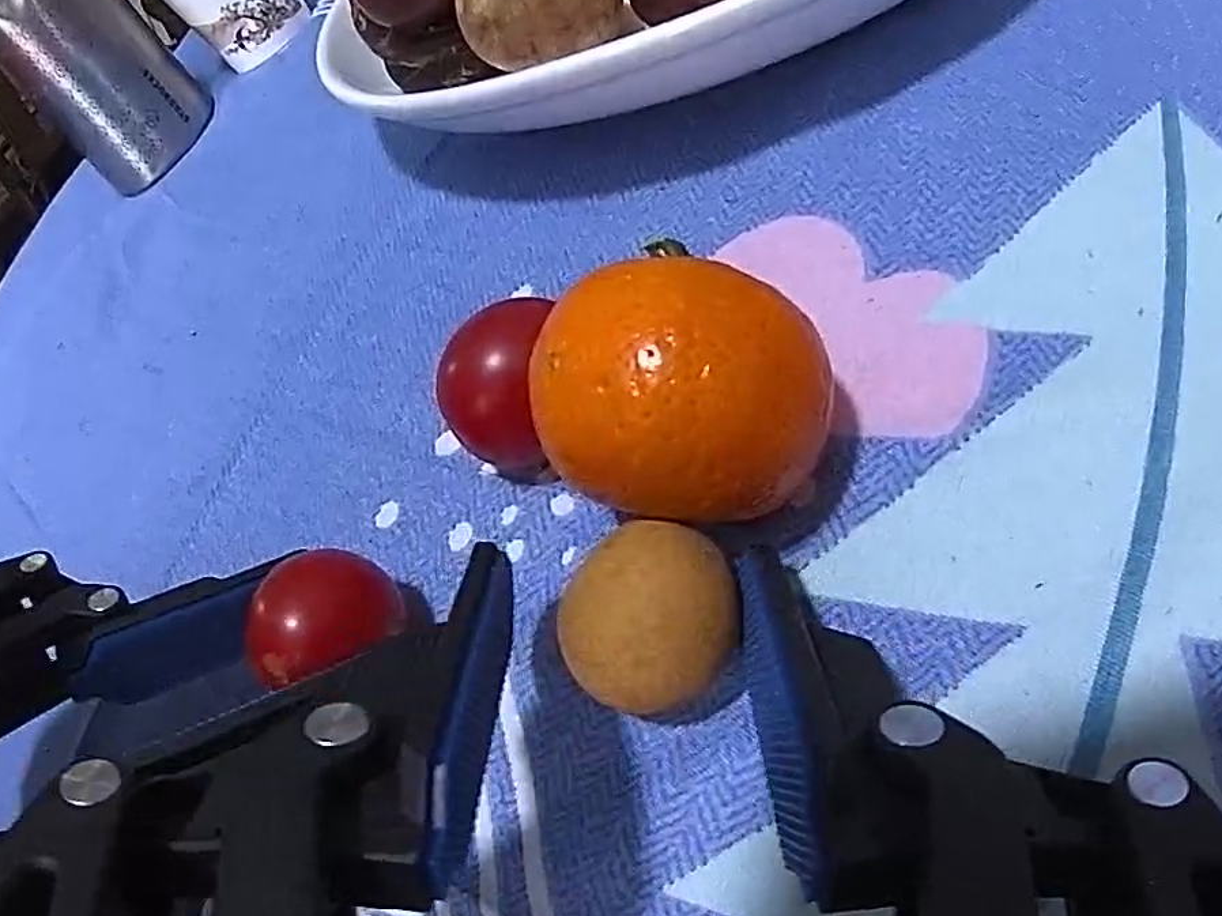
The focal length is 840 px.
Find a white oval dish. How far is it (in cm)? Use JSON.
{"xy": [691, 70], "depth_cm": 16.8}
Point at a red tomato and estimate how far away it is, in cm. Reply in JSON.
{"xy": [494, 383], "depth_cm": 14.2}
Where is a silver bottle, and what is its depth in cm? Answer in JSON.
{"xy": [59, 29], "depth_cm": 30.5}
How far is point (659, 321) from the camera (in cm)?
11.2
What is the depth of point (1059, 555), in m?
0.11
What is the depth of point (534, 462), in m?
0.15
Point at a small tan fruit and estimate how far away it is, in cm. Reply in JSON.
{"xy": [647, 617], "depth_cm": 10.9}
